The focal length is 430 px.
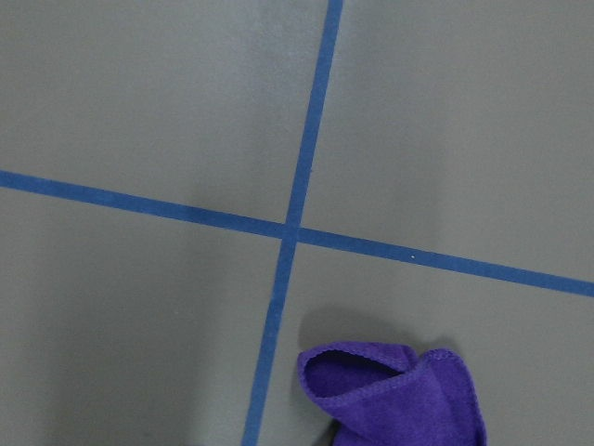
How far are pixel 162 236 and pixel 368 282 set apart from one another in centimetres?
13.7

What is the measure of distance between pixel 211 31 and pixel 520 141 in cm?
22.7

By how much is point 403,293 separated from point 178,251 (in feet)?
0.49

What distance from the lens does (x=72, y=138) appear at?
27.3 cm

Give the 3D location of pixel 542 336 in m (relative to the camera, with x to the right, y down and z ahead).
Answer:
(0.168, 0.079, 0.295)

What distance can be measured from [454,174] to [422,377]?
136mm

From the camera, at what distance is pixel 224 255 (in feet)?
0.91

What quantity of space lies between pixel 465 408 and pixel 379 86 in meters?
0.22

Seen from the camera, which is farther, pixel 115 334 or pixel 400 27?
pixel 400 27

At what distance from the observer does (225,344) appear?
27.3 centimetres

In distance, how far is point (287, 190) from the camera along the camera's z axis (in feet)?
0.93

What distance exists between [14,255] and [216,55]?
0.18 meters

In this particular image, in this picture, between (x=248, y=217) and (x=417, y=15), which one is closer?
(x=248, y=217)

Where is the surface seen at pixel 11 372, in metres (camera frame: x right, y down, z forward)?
(-0.174, 0.092, 0.260)

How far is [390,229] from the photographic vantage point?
0.29m

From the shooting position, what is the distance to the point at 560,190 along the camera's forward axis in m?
0.30

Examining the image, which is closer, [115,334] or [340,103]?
[115,334]

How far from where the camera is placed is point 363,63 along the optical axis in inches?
11.62

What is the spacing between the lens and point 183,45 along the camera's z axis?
0.931 feet

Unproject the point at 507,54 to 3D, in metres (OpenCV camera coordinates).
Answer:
(0.149, -0.120, 0.306)

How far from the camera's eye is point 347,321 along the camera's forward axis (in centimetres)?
28.3
